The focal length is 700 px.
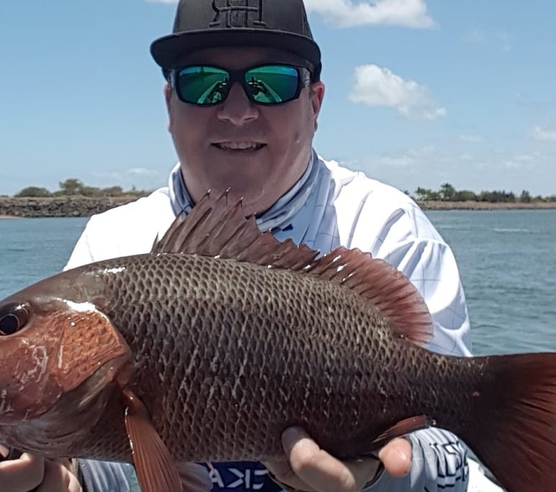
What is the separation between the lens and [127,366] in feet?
5.44

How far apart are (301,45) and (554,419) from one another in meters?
1.46

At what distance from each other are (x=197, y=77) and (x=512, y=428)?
4.96 feet

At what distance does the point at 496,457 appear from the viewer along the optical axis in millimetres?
1844

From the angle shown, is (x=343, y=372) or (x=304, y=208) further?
(x=304, y=208)

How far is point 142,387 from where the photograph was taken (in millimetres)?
1665

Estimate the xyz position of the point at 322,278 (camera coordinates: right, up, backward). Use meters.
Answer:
(0.13, -0.09, -2.00)

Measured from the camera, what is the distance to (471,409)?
1.89m

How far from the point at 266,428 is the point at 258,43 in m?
1.33

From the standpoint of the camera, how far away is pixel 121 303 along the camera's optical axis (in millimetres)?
1750

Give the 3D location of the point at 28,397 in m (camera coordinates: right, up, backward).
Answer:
(-0.58, -0.35, -1.58)

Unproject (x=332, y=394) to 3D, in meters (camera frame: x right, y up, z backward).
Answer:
(0.14, -0.39, -1.81)

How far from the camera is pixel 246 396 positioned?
173 centimetres

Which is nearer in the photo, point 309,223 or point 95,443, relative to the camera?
point 95,443

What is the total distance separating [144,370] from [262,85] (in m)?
1.18

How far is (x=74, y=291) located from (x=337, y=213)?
1.19 m

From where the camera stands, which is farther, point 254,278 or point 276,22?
point 276,22

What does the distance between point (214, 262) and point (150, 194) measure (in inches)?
44.2

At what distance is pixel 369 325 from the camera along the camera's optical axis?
1918 millimetres

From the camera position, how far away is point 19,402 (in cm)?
158

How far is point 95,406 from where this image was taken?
1625 mm

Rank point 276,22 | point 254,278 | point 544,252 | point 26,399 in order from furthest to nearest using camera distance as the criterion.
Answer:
point 544,252
point 276,22
point 254,278
point 26,399

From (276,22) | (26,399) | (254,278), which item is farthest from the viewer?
(276,22)
